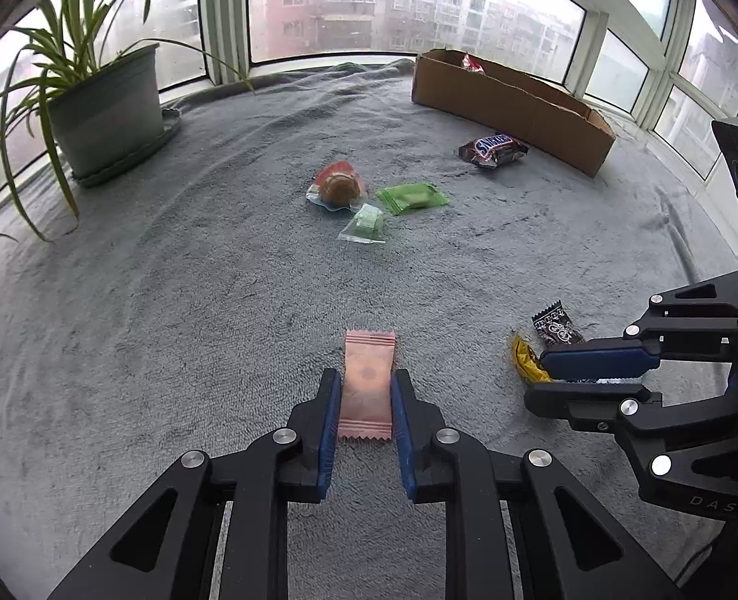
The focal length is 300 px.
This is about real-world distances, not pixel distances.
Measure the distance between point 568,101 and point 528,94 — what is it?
0.604ft

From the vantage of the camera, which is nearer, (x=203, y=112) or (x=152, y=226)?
(x=152, y=226)

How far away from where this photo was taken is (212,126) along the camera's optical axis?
0.254 meters

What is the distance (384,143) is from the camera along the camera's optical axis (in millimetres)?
238

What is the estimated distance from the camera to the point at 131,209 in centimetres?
17.8

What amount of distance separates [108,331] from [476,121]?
0.394 meters

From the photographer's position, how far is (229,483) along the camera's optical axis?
0.061m

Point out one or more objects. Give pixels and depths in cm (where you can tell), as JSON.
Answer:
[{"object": "pink snack packet", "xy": [366, 384], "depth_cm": 12.1}, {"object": "long cardboard box", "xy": [510, 107], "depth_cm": 26.0}, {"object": "clear-wrapped green sweet", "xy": [365, 223]}, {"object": "potted plant", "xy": [102, 115]}, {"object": "round brown snack", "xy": [336, 189], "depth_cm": 17.6}, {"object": "green packet", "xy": [412, 198], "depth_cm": 19.1}]

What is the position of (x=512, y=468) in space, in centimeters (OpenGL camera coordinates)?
(3.7, -4.4, -6.4)

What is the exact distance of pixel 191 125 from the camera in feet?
0.854

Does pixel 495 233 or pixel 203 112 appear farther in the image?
pixel 203 112

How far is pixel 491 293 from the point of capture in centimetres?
15.8

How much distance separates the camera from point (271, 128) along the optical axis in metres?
0.240

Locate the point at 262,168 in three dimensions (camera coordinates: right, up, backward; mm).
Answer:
(-82, 101, -208)

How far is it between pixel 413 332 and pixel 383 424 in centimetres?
4.7

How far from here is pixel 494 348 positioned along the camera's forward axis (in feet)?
0.457

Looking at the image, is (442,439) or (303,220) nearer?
(442,439)

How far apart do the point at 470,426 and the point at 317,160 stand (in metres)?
0.206
